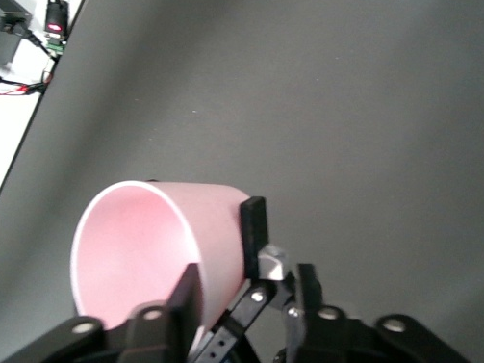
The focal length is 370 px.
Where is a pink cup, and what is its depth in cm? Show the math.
Position in the image: (140, 233)
Endpoints: (71, 253), (243, 263)
Size in pixels = √((243 − 71)² + (263 − 253)²) = 172 px
True size ≈ 8.3 cm
Distance from the camera = focal length × true size ÷ size in pixels = 370 × 8.3 ÷ 172 = 17.9 cm
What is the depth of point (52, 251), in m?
0.792
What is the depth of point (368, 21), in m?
0.522
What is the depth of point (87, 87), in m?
0.644
